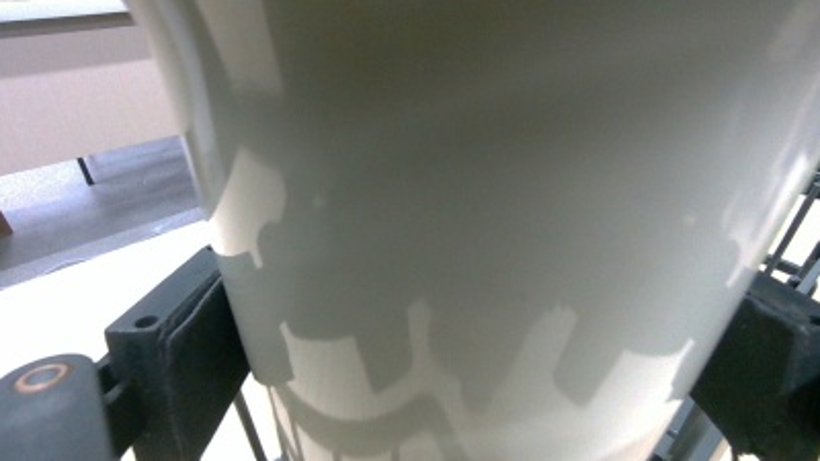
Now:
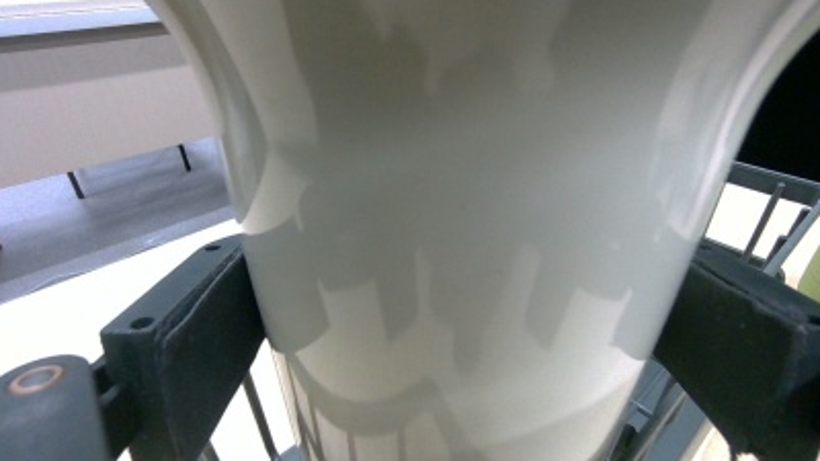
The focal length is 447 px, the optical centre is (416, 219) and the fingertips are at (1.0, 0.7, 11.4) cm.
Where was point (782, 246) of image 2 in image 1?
out of view
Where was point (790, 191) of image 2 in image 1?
out of view
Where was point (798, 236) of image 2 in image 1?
out of view
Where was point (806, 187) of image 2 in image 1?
out of view
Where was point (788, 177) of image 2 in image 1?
out of view
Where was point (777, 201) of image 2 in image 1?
[813, 203]
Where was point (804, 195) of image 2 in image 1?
out of view
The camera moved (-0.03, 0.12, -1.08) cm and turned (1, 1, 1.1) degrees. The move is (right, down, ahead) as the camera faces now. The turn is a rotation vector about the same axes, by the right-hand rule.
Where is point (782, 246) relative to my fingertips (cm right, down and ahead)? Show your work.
Match in image 1: out of view, so can't triangulate
Estimated depth ≈ 14.7 cm
Right of the camera ≈ 12.2 cm
Down from the camera ≈ 0.9 cm
From the fingertips = (right, down, depth) - fingertips = (12.2, 0.9, 14.7) - (1.0, 0.7, 11.4) = (11.2, 0.2, 3.3) cm
Between the fingers? no
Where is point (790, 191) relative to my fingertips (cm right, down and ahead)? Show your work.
Match in image 1: out of view, so can't triangulate
Estimated depth ≈ 18.2 cm
Right of the camera ≈ 15.4 cm
Down from the camera ≈ -1.2 cm
From the fingertips = (right, down, depth) - fingertips = (15.4, -1.2, 18.2) - (1.0, 0.7, 11.4) = (14.4, -1.9, 6.8) cm
Between the fingers? no
